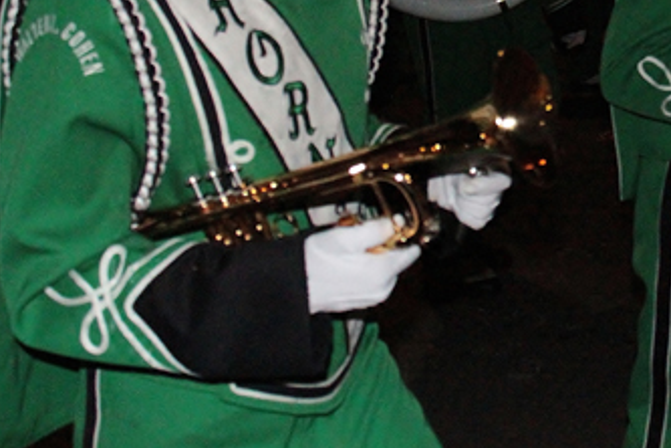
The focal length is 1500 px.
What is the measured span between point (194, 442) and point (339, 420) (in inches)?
9.4

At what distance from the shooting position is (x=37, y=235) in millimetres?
1989

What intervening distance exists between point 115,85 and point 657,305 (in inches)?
63.9

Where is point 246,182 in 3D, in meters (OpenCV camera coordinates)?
(-0.12, -0.06, 2.14)

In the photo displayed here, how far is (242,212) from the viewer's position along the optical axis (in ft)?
6.61

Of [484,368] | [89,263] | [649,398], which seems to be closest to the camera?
[89,263]

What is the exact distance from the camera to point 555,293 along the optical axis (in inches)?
242

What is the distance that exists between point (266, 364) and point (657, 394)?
1.54 metres

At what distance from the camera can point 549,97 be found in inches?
80.3

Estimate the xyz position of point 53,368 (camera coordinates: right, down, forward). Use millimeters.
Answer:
(-416, 212, 2329)

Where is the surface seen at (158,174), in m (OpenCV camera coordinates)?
(-0.24, -0.07, 2.12)

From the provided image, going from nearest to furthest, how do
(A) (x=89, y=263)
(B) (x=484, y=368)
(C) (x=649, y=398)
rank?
(A) (x=89, y=263)
(C) (x=649, y=398)
(B) (x=484, y=368)

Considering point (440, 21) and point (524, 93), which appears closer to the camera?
point (524, 93)

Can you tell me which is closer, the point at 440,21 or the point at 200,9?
the point at 200,9

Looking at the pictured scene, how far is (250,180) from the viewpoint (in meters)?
2.16

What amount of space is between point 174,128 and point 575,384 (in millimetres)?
3322

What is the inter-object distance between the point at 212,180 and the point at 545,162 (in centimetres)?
47

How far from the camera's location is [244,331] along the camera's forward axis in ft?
6.41

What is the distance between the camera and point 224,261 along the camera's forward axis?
1.98 m

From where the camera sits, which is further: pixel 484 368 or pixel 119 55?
pixel 484 368

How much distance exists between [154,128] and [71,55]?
15 centimetres

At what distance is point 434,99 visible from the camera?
5992 millimetres

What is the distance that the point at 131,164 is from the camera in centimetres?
208
